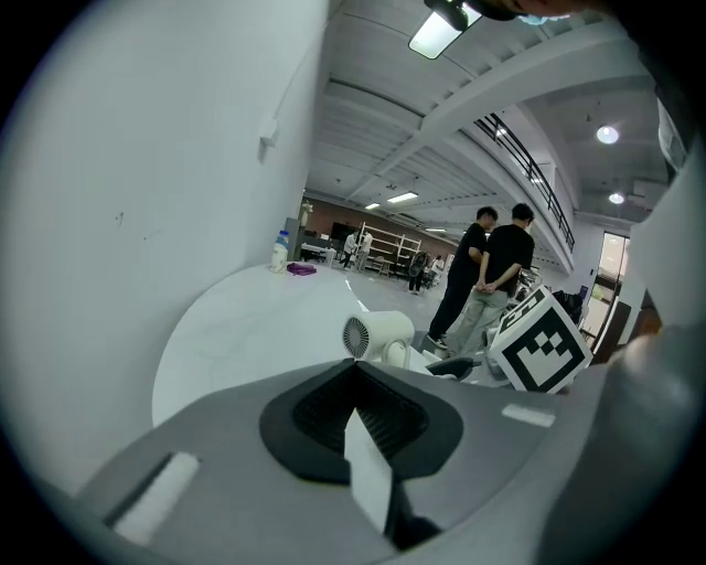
So which is further, the spot at [359, 144] or the spot at [306, 168]? Format: JSON
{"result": "spot at [359, 144]"}

Would you say the spot at [386, 267] sits under 10 meters away from the camera? Format: JSON
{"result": true}

How far into the scene is the spot at [200, 306], counting from the camera? Measure in meters. Format: JSON
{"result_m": 0.33}

